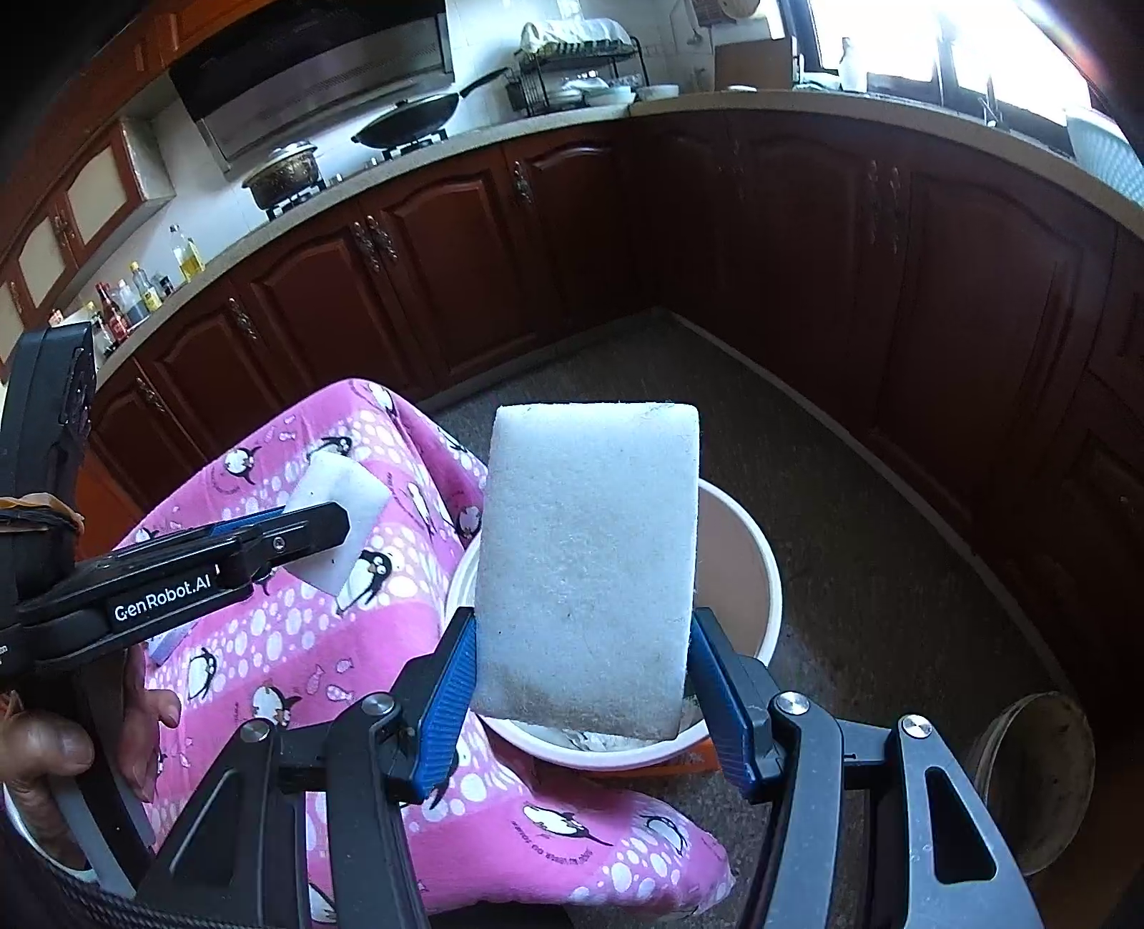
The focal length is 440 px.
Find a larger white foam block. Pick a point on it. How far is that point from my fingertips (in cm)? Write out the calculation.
Where the fingertips would meet: at (580, 628), depth ≈ 12.9 cm
Larger white foam block: at (587, 565), depth ≈ 10.4 cm
Forward = object depth − fingertip depth = 10.4 − 12.9 = -2.5 cm
Right of the fingertips ≈ 0.1 cm
Down from the fingertips ≈ -2.3 cm
Distance = √(forward² + right² + down²) = √((-2.5)² + 0.1² + (-2.3)²) = 3.4 cm
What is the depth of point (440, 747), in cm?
7.2
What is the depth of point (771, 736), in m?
0.065
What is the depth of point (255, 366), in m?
0.977
